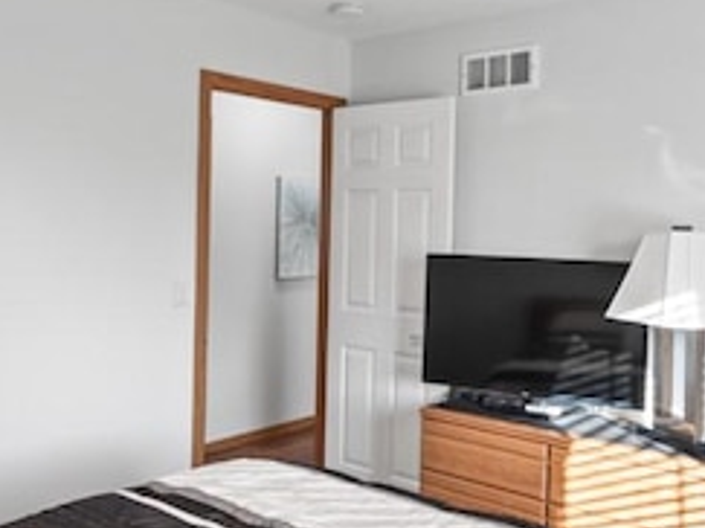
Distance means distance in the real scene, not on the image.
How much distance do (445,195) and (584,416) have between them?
50.4 inches

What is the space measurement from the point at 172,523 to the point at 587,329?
185 cm

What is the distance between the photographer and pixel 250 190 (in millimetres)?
5691

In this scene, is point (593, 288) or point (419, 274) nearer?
point (593, 288)

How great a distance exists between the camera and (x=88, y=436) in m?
3.61

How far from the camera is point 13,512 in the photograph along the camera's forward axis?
3.42 meters

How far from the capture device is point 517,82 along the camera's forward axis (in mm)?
3852

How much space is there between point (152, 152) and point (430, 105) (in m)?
1.31

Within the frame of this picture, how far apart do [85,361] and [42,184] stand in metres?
0.74

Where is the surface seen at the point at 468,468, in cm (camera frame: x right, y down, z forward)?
(50, 85, 346)

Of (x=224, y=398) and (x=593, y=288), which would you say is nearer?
(x=593, y=288)

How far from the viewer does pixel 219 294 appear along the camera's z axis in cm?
555

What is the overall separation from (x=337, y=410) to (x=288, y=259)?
163 cm

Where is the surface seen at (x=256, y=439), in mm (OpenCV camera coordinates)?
(-613, 1173, 5737)

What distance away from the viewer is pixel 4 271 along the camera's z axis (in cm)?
336

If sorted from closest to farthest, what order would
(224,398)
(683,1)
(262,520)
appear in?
1. (262,520)
2. (683,1)
3. (224,398)

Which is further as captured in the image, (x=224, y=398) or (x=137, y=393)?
(x=224, y=398)

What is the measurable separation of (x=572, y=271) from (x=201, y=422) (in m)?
1.85

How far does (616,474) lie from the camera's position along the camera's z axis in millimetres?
3005

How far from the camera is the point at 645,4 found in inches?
133

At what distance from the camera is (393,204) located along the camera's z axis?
4.25 metres

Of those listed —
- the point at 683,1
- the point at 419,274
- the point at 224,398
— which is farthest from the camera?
the point at 224,398

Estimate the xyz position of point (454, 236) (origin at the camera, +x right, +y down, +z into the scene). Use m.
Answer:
(0.51, -0.14, 4.08)
